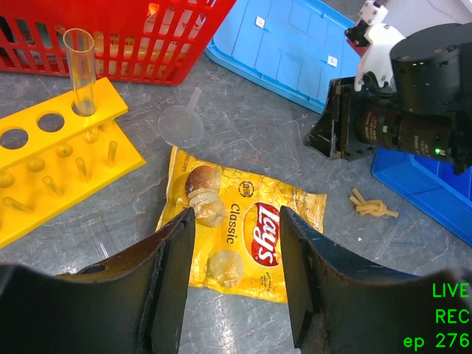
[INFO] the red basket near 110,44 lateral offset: Left by 0.136 m
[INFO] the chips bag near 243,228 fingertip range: 0.232 m
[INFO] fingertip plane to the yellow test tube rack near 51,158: 0.143 m
